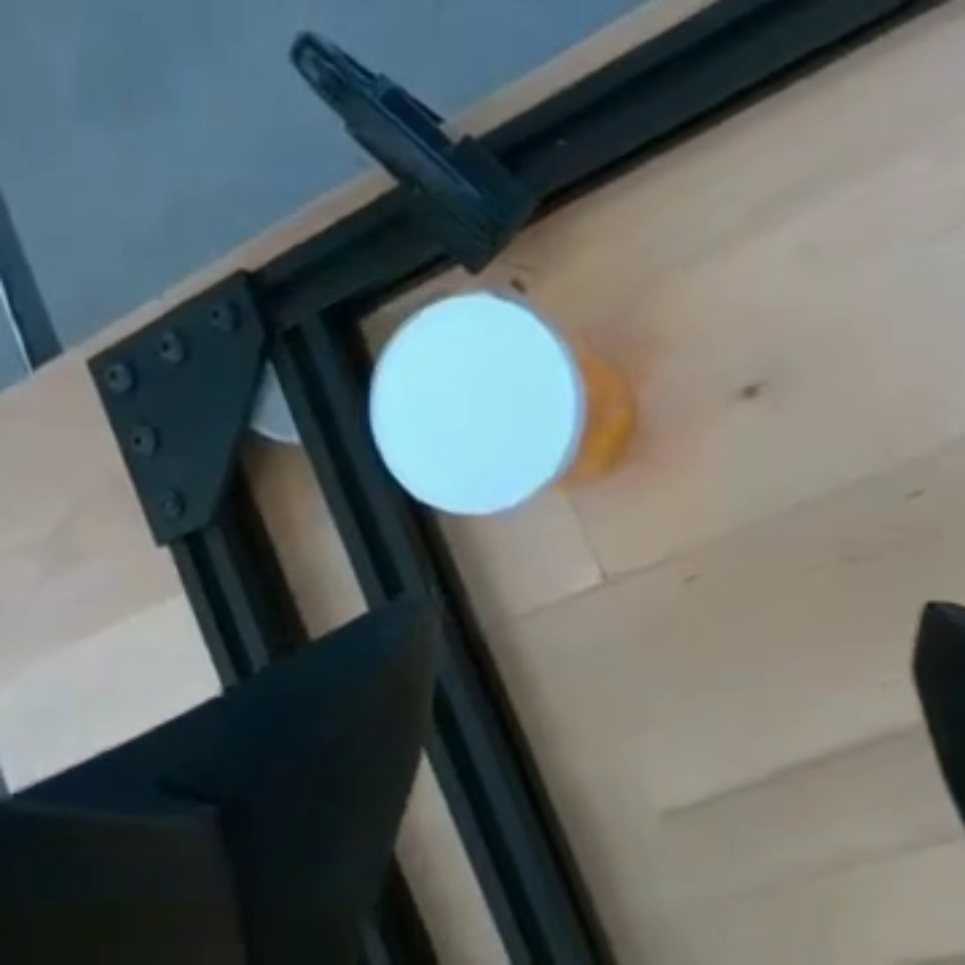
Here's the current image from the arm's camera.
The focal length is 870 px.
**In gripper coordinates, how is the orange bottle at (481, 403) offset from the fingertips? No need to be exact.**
Left: 1 inch; up: 0 inches; forward: 3 inches.

